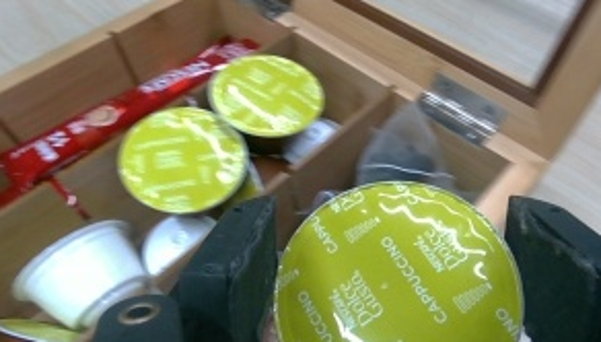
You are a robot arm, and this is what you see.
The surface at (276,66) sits 0.233 m from the camera.
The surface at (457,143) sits 0.201 m from the camera.
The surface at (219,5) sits 0.292 m from the camera.
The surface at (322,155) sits 0.199 m from the camera.
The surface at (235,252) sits 0.074 m from the camera.
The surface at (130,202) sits 0.230 m from the camera.
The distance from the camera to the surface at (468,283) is 0.075 m.
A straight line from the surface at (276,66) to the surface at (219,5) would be 0.086 m long.
